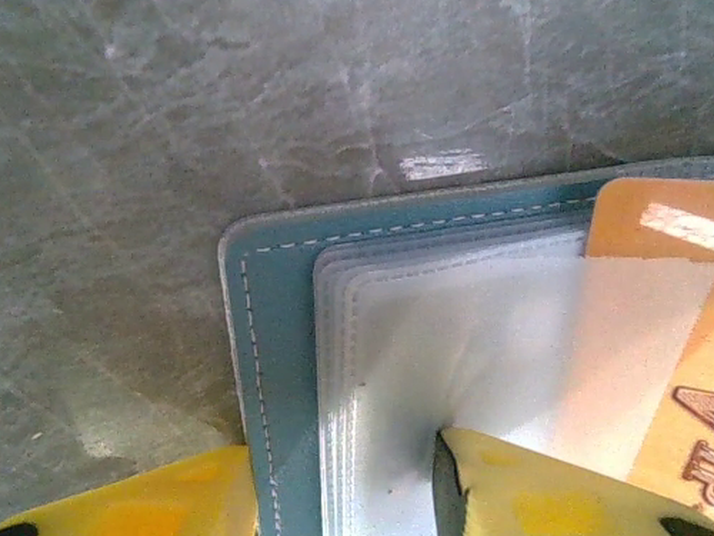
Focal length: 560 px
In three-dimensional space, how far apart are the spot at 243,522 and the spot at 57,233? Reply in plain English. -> Straight-line distance, the spot at 243,522 to the spot at 57,233: 48 mm.
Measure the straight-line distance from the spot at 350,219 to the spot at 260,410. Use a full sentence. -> Going straight from the spot at 350,219 to the spot at 260,410 covers 33 mm.
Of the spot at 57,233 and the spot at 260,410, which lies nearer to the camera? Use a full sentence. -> In the depth comparison of the spot at 57,233 and the spot at 260,410, the closer one is the spot at 57,233.
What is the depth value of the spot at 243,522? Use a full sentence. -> The spot at 243,522 lies at roughly 82 mm from the camera.
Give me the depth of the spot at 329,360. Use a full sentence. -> The distance from the camera to the spot at 329,360 is 78 mm.
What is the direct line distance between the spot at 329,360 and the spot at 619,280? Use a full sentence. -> The spot at 619,280 lies at a distance from the spot at 329,360 of about 43 mm.
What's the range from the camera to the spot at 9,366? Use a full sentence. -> The camera is separated from the spot at 9,366 by 72 mm.
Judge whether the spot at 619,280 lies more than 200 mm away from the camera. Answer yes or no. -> No.
